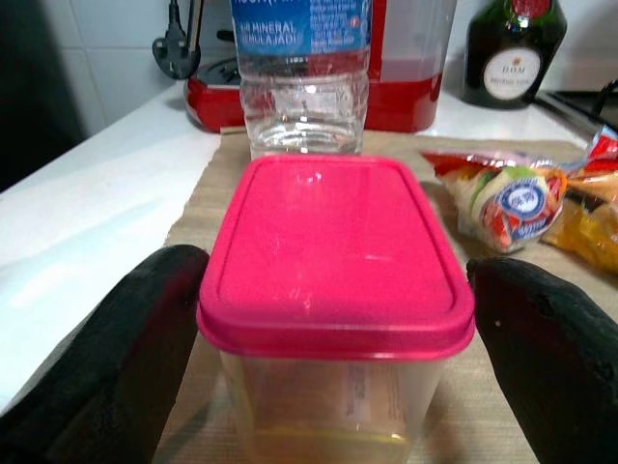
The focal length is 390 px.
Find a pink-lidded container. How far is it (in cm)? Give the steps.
Position in the image: (335, 308)
Edge pixels: (197, 309), (472, 309)
Size in pixels = 472 - 197 = 275 px
True size ~ 5.8 cm
Depth = focal length * true size / size in pixels = 390 * 5.8 / 275 = 8.2 cm
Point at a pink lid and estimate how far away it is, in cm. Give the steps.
Position in the image: (333, 265)
Edge pixels: (211, 257), (454, 257)
Size in pixels = 454 - 211 = 243 px
True size ~ 6.0 cm
Depth = focal length * true size / size in pixels = 390 * 6.0 / 243 = 9.6 cm
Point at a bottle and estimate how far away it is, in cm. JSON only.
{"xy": [516, 36], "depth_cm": 40.7}
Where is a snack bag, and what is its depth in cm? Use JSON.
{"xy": [507, 193], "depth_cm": 18.9}
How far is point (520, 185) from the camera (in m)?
0.19
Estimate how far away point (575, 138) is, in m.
0.37
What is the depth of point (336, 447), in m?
0.12
